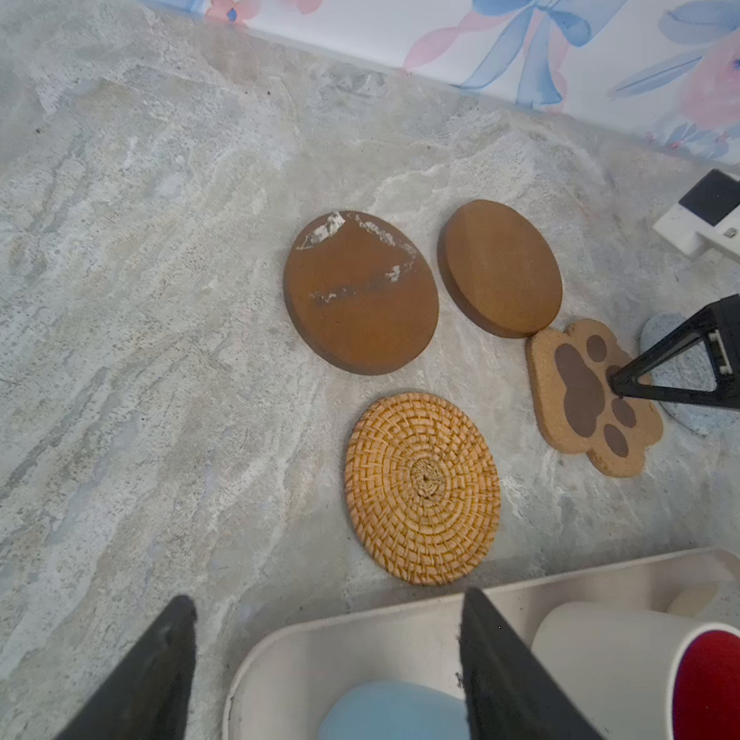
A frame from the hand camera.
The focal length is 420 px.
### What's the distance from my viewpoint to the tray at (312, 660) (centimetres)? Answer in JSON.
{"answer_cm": 20.8}

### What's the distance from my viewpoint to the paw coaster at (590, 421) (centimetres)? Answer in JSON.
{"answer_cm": 31.1}

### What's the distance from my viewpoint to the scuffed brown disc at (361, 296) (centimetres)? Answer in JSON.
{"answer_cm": 27.5}

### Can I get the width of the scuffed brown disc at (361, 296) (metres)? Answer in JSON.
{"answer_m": 0.107}

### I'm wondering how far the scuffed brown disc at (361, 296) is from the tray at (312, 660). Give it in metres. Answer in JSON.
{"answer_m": 0.194}

